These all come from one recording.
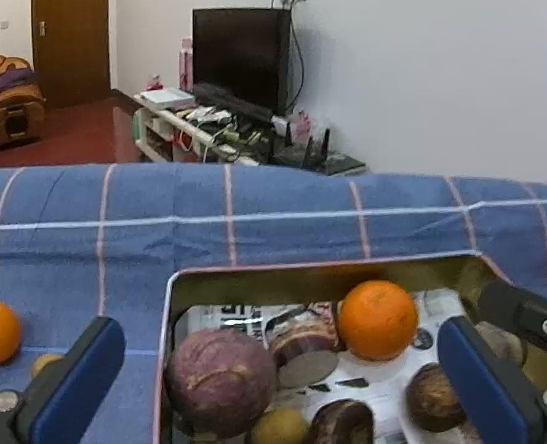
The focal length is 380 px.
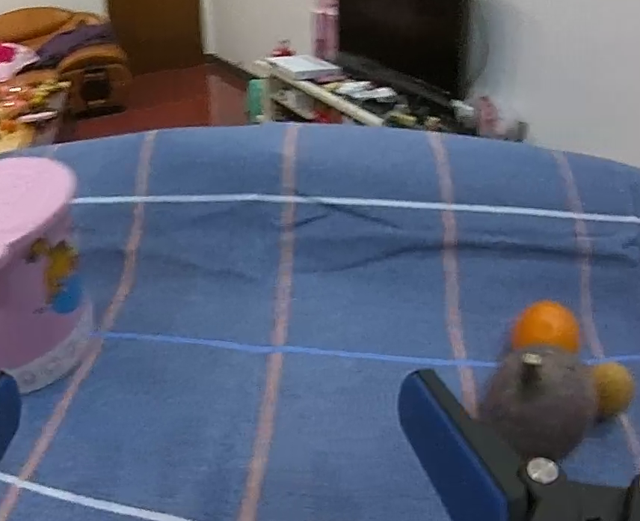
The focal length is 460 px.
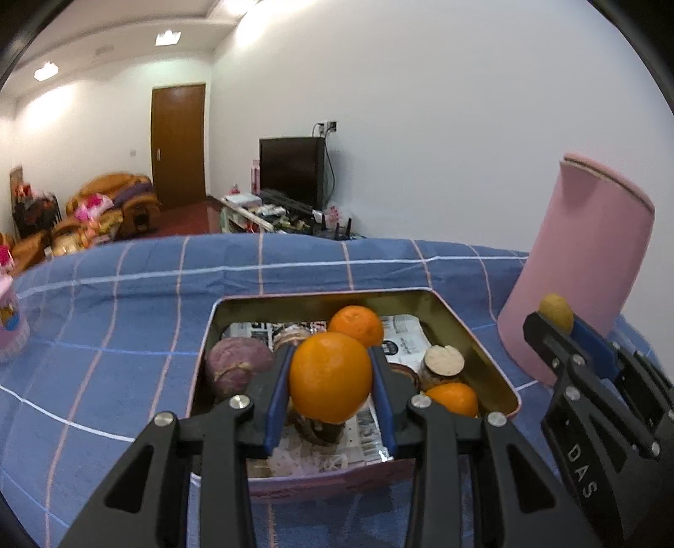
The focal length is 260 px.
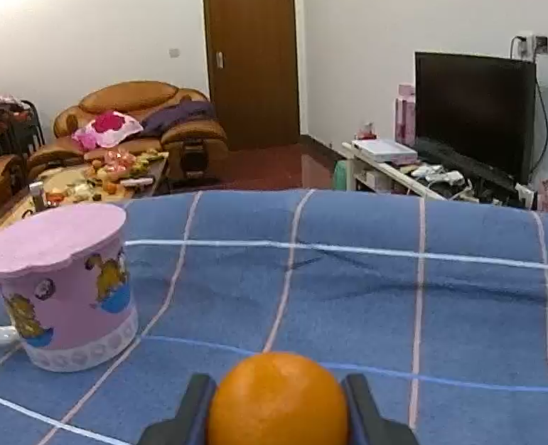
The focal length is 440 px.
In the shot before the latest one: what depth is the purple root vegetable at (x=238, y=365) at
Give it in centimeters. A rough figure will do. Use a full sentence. The estimated depth of the purple root vegetable at (x=238, y=365) from the camera is 14 cm.
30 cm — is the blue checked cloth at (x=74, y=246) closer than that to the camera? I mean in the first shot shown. yep
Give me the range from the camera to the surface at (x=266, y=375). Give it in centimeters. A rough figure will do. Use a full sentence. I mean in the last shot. The distance between the lens and the surface at (x=266, y=375) is 10 cm.
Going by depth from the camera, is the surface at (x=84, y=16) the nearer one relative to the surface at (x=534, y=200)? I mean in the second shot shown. nope
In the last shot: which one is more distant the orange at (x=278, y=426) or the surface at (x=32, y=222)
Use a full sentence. Between the surface at (x=32, y=222) and the orange at (x=278, y=426), the one that lies farther from the camera is the surface at (x=32, y=222).
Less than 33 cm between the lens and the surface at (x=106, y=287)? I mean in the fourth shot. yep
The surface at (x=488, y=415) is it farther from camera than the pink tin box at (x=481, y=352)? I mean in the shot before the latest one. nope
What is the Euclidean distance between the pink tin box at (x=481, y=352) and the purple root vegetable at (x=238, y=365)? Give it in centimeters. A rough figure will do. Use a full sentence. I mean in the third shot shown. The pink tin box at (x=481, y=352) and the purple root vegetable at (x=238, y=365) are 17 cm apart.
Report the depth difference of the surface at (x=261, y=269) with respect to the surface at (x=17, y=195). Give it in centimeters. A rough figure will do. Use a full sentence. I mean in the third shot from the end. Depth-wise, the surface at (x=261, y=269) exceeds the surface at (x=17, y=195) by 9 cm.
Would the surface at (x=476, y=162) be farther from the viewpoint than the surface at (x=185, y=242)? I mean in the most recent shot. yep
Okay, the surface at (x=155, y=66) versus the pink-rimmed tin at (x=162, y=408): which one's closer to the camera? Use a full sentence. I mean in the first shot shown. Looking at the surface at (x=155, y=66) and the pink-rimmed tin at (x=162, y=408), what sits nearer the lens is the pink-rimmed tin at (x=162, y=408).
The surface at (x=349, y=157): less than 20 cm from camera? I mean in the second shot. nope
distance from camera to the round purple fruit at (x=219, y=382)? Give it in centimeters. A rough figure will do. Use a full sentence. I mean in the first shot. The depth of the round purple fruit at (x=219, y=382) is 14 cm.
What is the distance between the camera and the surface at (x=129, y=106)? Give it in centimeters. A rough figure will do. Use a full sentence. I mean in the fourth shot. The surface at (x=129, y=106) sits 361 cm from the camera.
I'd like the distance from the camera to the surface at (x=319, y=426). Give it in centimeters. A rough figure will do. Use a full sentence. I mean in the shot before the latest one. Judging by eye, the surface at (x=319, y=426) is 14 cm from the camera.
